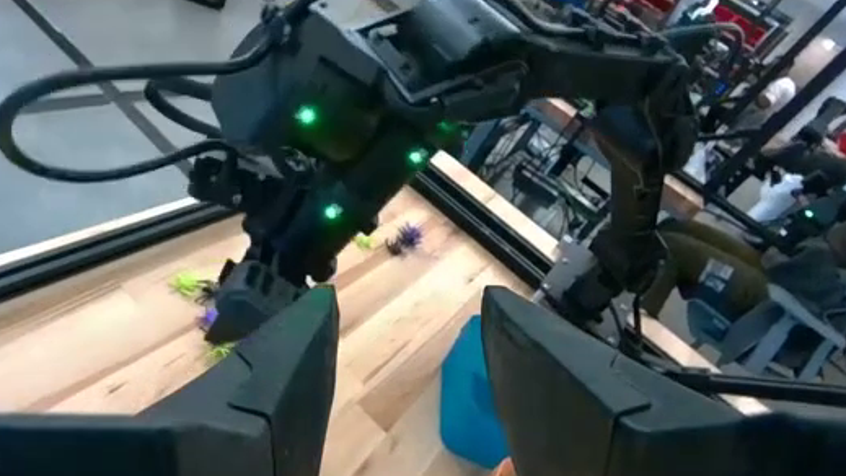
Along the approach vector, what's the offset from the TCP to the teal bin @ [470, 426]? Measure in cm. 27.8
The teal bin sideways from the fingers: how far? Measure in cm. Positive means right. +8.0
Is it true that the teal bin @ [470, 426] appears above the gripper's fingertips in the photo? no
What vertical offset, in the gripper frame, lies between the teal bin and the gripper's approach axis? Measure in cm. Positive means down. +27.3
